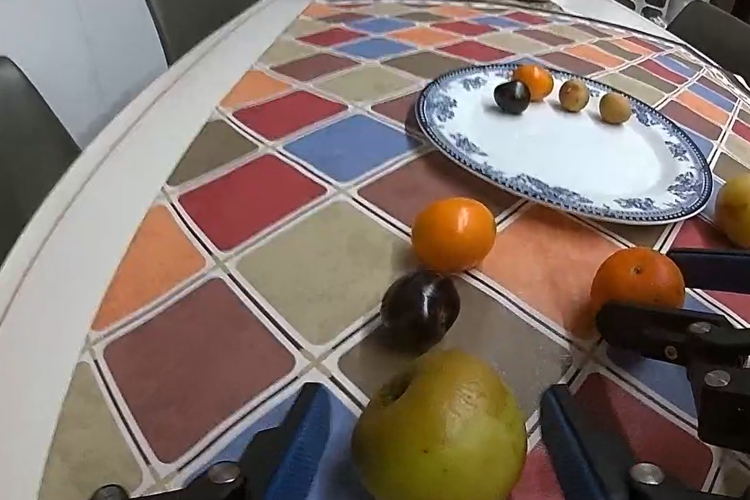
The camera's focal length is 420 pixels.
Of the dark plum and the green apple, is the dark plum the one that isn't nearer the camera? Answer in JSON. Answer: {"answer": "yes"}
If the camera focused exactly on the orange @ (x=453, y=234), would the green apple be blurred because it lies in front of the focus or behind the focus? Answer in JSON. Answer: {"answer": "in front of the focus"}
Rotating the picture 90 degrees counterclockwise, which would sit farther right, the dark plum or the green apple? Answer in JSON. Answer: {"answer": "the green apple"}
